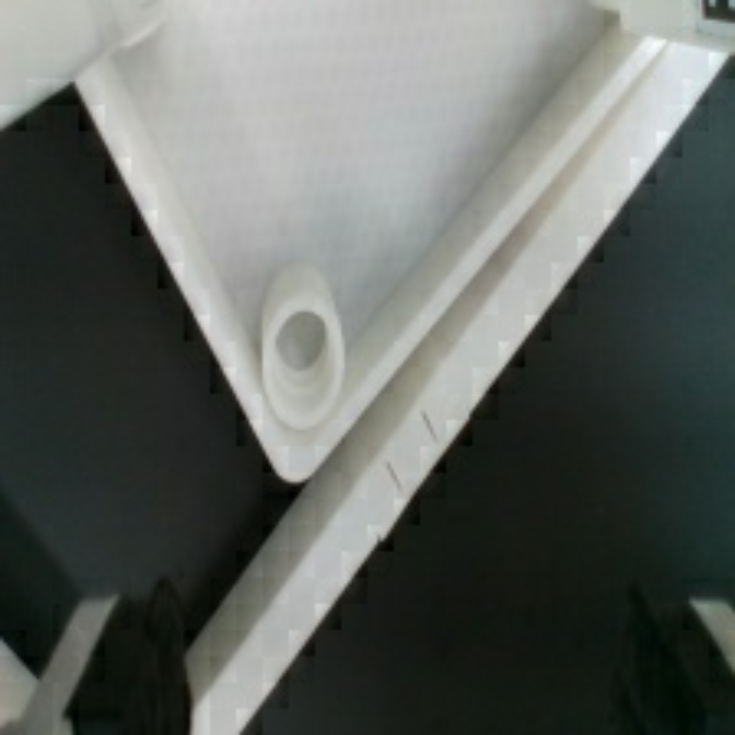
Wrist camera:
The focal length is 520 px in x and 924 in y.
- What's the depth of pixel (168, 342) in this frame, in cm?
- The depth of pixel (168, 342) is 22.5 centimetres.
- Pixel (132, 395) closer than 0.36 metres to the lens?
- yes
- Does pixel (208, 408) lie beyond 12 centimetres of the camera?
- yes
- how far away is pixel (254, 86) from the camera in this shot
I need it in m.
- From where the picture was taken, pixel (254, 86) is about 0.206 metres away.
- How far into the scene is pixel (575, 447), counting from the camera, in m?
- Along the camera's viewing axis, pixel (575, 447) is 0.283 metres out.
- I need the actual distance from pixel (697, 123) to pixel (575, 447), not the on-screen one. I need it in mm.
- Going straight from pixel (697, 123) to pixel (575, 447) covers 108 millimetres.
